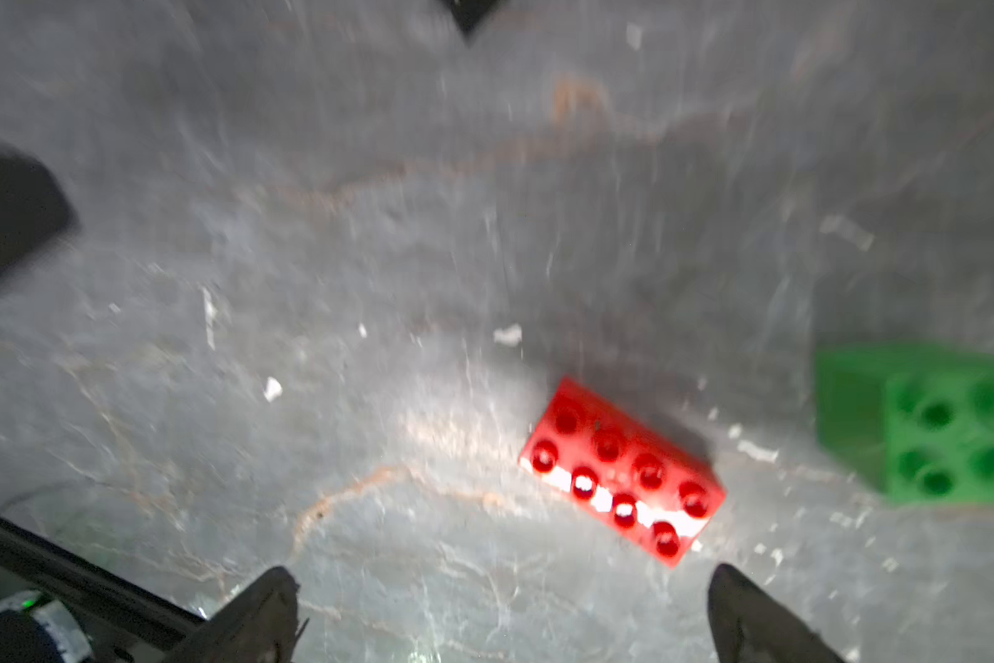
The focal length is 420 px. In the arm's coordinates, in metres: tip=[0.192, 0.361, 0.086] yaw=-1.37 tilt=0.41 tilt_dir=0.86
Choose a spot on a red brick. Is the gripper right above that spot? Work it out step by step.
Red brick: pixel (623, 470)
Going straight down, the gripper lands at: (546, 477)
Offset right in the picture: about 0.026 m
Offset up in the picture: about 0.005 m
Picture right, in the arm's axes = (cos(yaw), sin(yaw)) = (cos(-1.37), sin(-1.37)) = (0.199, -0.980)
Picture up, in the arm's axes = (-sin(yaw), cos(yaw)) = (0.980, 0.199)
Move = offset right * picture right + offset up * picture up = 0.026 * (0.199, -0.980) + 0.005 * (0.980, 0.199) = (0.010, -0.024) m
Goal = tip + move = (0.192, 0.361) + (0.010, -0.024) = (0.202, 0.337) m
Length of the move = sqrt(0.010^2 + (-0.024)^2) = 0.026 m
Lined up (within 0.02 m)? 0.026 >= 0.02, so no
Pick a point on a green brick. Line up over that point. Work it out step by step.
Green brick: pixel (949, 420)
Going straight down, the gripper lands at: (546, 477)
Offset right in the picture: about 0.104 m
Offset up in the picture: about 0.032 m
Picture right, in the arm's axes = (cos(yaw), sin(yaw)) = (cos(-1.37), sin(-1.37)) = (0.199, -0.980)
Picture up, in the arm's axes = (-sin(yaw), cos(yaw)) = (0.980, 0.199)
Move = offset right * picture right + offset up * picture up = 0.104 * (0.199, -0.980) + 0.032 * (0.980, 0.199) = (0.052, -0.096) m
Goal = tip + move = (0.192, 0.361) + (0.052, -0.096) = (0.244, 0.265) m
Length of the move = sqrt(0.052^2 + (-0.096)^2) = 0.109 m
Already lined up (within 0.02 m)? 0.109 >= 0.02, so no
